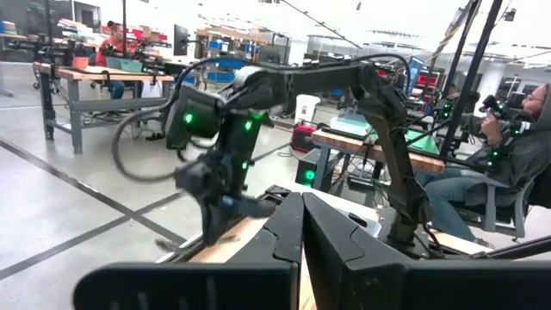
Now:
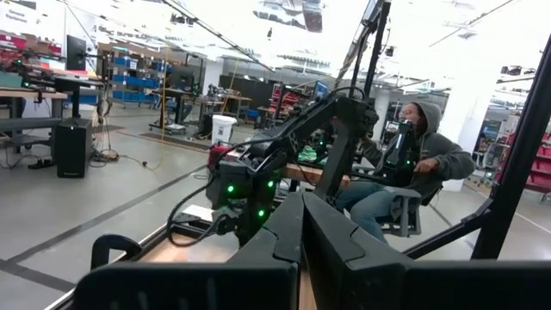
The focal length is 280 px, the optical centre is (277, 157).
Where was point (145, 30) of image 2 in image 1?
[236, 13]
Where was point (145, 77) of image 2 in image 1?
[235, 59]
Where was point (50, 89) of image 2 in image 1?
[161, 72]
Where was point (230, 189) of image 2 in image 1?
moved
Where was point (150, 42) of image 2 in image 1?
[240, 25]
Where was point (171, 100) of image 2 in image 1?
hidden
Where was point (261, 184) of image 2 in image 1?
moved
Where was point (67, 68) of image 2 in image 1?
[174, 53]
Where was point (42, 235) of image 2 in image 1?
[157, 195]
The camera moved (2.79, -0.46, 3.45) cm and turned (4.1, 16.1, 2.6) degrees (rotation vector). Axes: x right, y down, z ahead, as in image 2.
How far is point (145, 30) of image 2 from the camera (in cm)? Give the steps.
In image 1: (236, 13)
Lens distortion: small
With the camera's turn undone = (236, 13) rotated by (-4.1, -16.1, -2.6) degrees = (146, 30)
Disparity in x = 146 - 145 = 1 px, too small to triangulate
Depth ≈ 524.6 cm
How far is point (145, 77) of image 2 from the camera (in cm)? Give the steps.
In image 1: (235, 59)
Lens distortion: small
With the camera's turn undone = (235, 59) rotated by (-4.1, -16.1, -2.6) degrees = (146, 77)
Disparity in x = 146 - 145 = 1 px, too small to triangulate
Depth ≈ 545.6 cm
